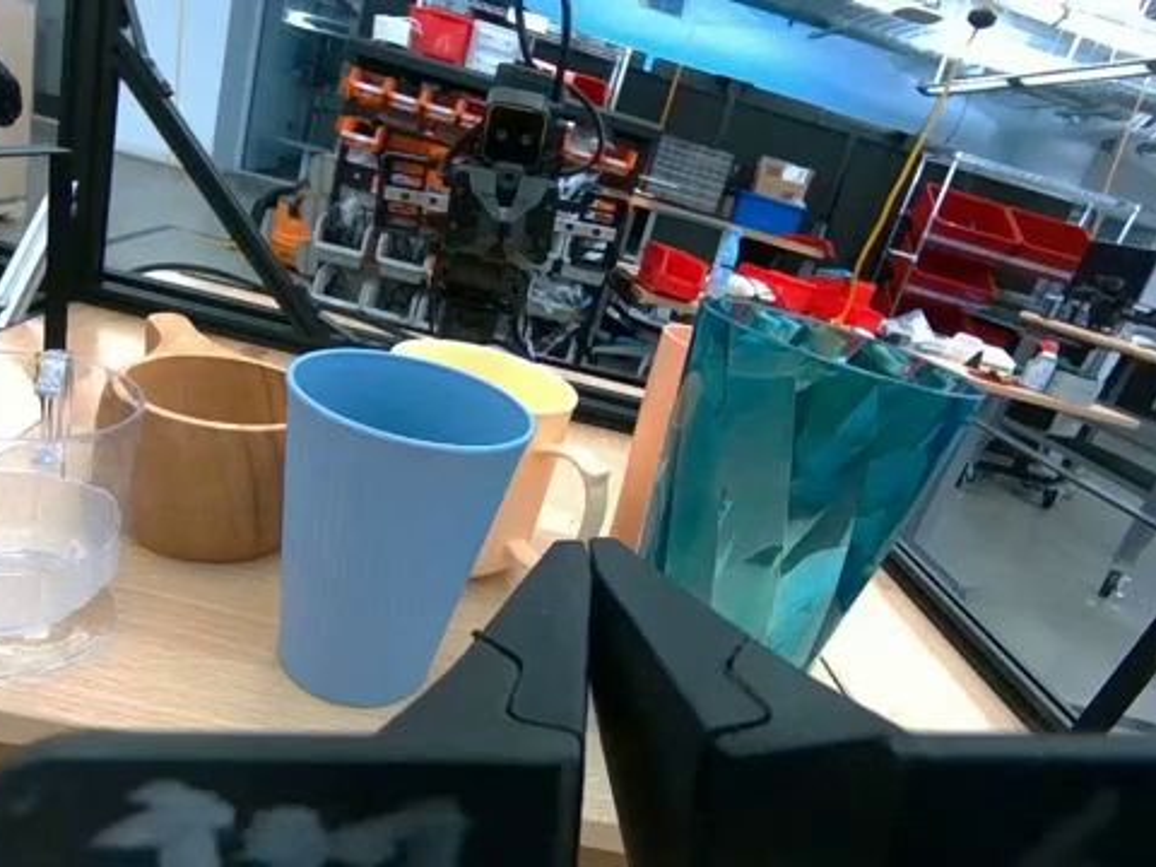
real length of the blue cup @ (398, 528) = 12.2 centimeters.
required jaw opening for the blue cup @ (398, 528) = 6.4 centimeters.
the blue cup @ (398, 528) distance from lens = 23.2 centimeters.
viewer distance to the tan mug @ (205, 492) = 30.3 centimeters.
